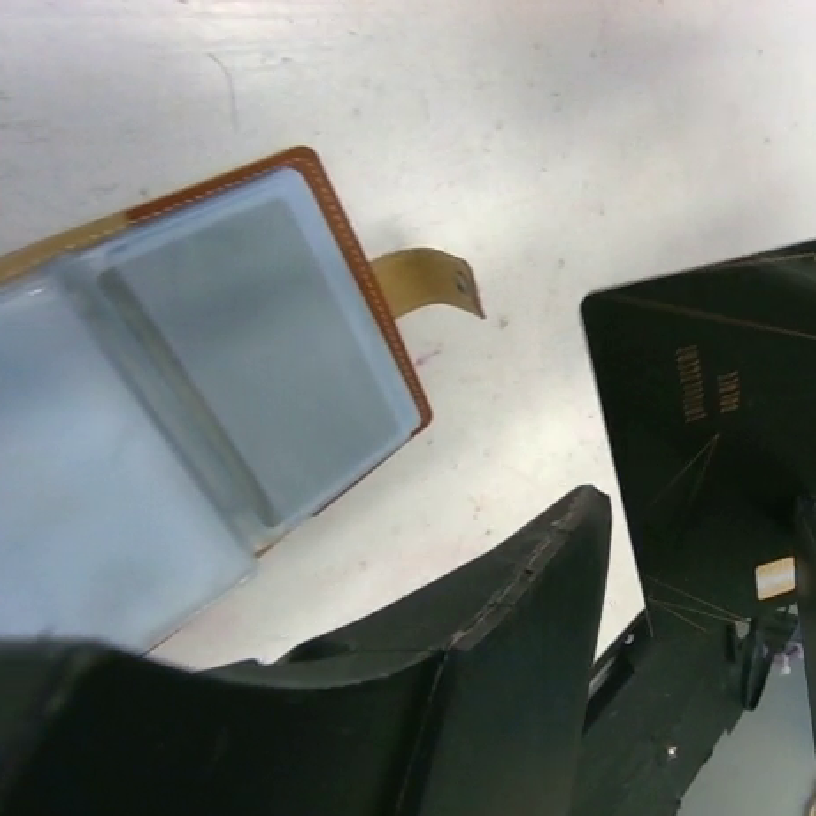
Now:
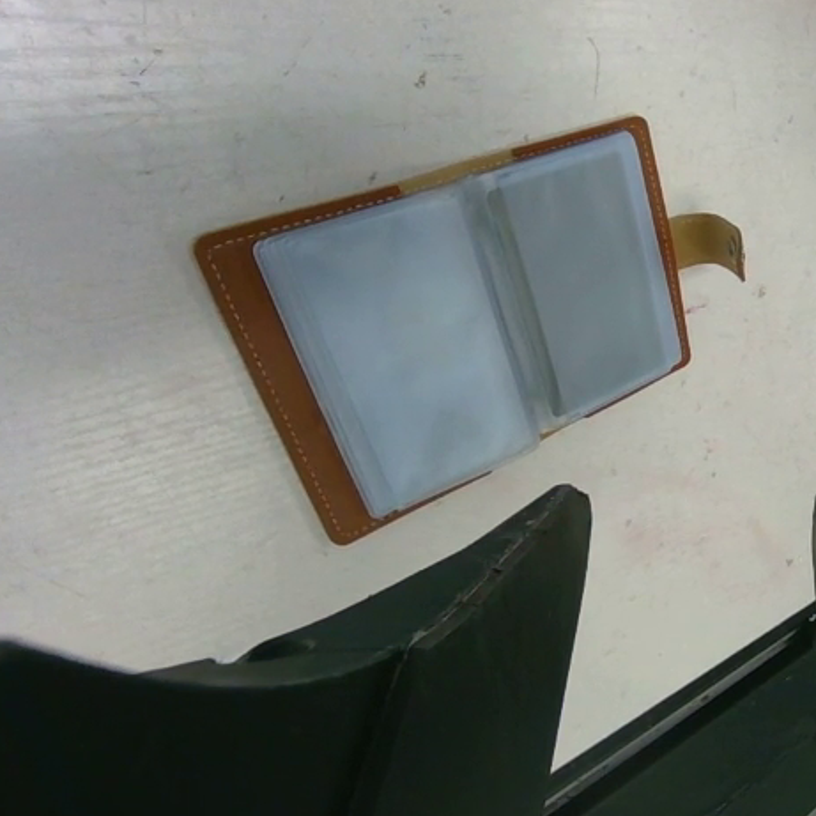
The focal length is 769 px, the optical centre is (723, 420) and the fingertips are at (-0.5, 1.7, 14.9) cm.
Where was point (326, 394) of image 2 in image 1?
out of view
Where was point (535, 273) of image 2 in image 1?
[197, 365]
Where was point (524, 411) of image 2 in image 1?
[228, 530]
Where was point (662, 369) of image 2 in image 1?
[400, 436]
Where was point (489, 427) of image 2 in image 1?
[181, 564]
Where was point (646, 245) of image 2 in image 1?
[346, 301]
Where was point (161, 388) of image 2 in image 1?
out of view
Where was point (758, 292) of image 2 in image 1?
[499, 324]
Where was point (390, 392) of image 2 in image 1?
out of view
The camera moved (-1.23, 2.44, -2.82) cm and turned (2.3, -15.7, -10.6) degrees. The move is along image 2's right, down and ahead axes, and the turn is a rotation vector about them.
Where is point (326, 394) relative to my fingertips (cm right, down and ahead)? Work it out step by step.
Same point in image 1: out of view, so can't triangulate
Depth ≈ 23.3 cm
Right of the camera = (x - centre x) · depth / focal length = (326 - 723) · 23.3 / 769 = -12.0 cm
Down from the camera = (y - centre y) · depth / focal length = (394 - 420) · 23.3 / 769 = -0.8 cm
Offset = (right, down, depth) - fingertips = (-12.0, -0.8, 23.3) - (-0.5, 1.7, 14.9) = (-11.5, -2.5, 8.4) cm
Between the fingers? no
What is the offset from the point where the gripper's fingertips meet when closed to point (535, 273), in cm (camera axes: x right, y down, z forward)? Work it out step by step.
Same point in image 1: (197, 365)
Lens distortion: small
Corrected for the turn = (197, 365) rotated by (-2.3, 15.7, 10.6) degrees = (477, 336)
Disparity in y = 336 - 273 = 63 px
Pixels from centre = 336 - 420 = -84 px
Depth = (focal length · move down - pixels from centre · move ahead) / disparity = (769 · 2.44 - (-84) · (-2.82)) / 63 = (1876.36 - 236.88) / 63 = 1639.48 / 63 = 26.0 cm
Right of the camera = (x - centre x) · depth / focal length = (535 - 723) · 26.0 / 769 = -6.4 cm
Down from the camera = (y - centre y) · depth / focal length = (273 - 420) · 26.0 / 769 = -5.0 cm
Offset = (right, down, depth) - fingertips = (-6.4, -5.0, 26.0) - (-0.5, 1.7, 14.9) = (-5.9, -6.7, 11.1) cm
Between the fingers? no
